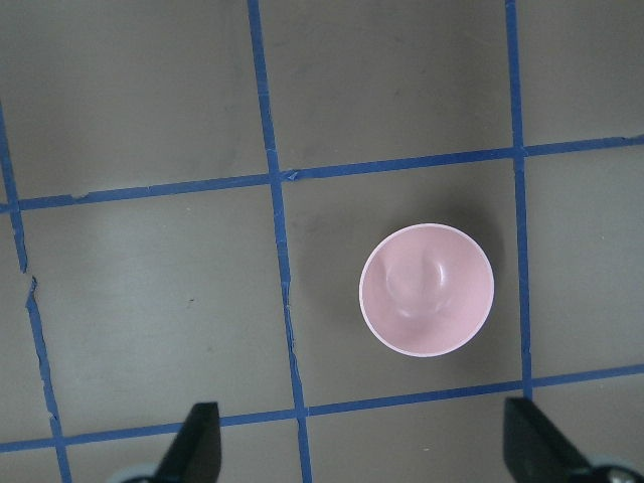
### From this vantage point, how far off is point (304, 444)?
approx. 478 mm

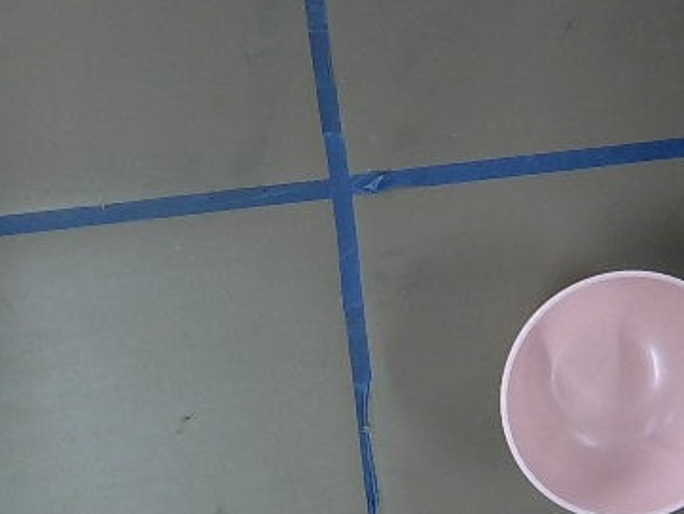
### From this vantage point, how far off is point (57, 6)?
approx. 445 mm

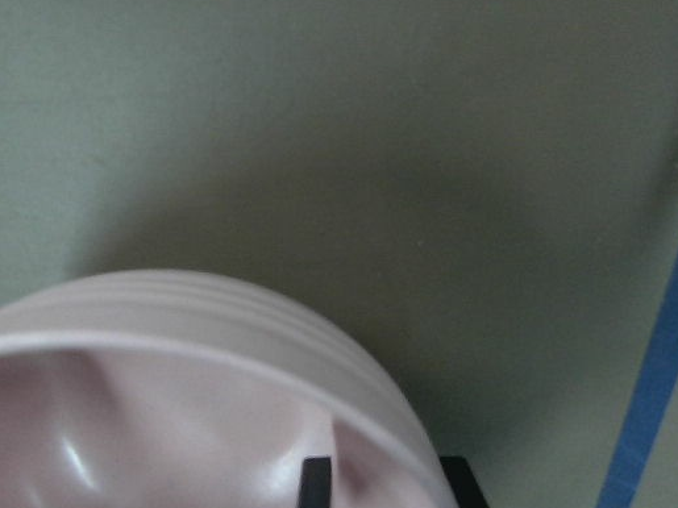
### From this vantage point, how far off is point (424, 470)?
approx. 103 mm

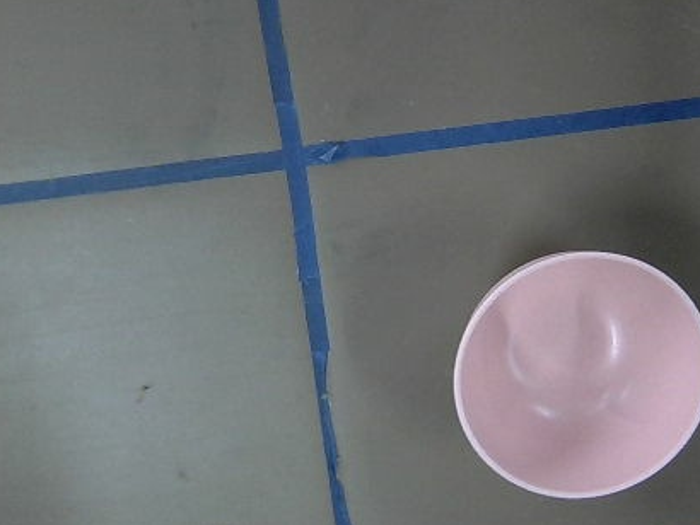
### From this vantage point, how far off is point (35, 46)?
approx. 385 mm

